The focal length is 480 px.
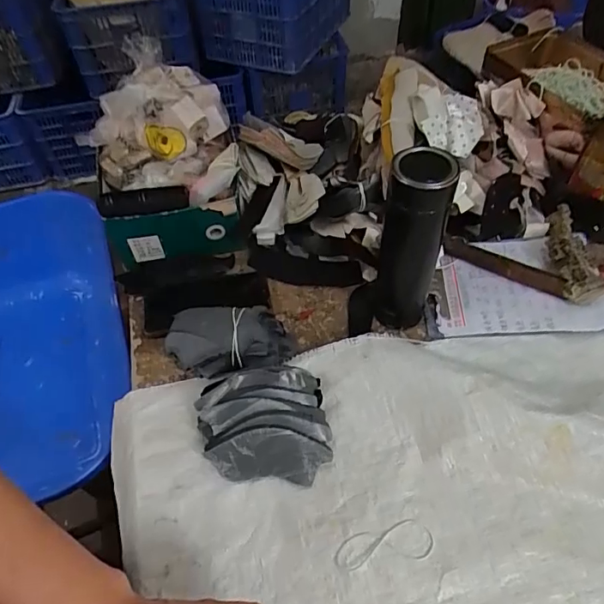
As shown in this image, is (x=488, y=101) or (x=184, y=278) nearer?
(x=184, y=278)

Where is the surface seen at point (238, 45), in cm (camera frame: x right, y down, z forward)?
(-23.8, -97.2, 181.1)

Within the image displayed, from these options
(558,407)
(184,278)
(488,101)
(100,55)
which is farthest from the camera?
(100,55)

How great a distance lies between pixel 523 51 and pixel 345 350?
62.9 cm

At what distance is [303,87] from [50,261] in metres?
1.473

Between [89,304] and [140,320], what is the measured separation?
1.322 feet

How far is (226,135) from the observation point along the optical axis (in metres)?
0.729

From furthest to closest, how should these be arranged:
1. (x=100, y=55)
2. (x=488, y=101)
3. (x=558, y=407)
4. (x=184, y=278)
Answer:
(x=100, y=55) → (x=488, y=101) → (x=184, y=278) → (x=558, y=407)

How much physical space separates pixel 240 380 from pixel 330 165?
387mm

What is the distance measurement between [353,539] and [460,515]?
10.7 cm

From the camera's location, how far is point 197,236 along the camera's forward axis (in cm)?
66.6

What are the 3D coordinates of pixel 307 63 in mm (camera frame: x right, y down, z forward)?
(23, -991, 1987)

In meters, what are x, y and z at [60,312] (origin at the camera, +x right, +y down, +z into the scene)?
(-0.482, 0.021, 0.955)

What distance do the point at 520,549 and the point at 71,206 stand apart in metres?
0.880

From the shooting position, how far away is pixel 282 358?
1.866ft

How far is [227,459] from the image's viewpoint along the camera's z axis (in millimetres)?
481

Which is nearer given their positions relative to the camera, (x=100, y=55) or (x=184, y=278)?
(x=184, y=278)

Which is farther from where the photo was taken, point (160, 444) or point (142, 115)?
point (142, 115)

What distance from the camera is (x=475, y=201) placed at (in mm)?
647

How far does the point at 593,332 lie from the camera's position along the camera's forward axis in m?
0.580

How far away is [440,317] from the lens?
0.604 metres

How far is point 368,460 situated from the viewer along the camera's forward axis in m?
0.504

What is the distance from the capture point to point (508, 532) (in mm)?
456
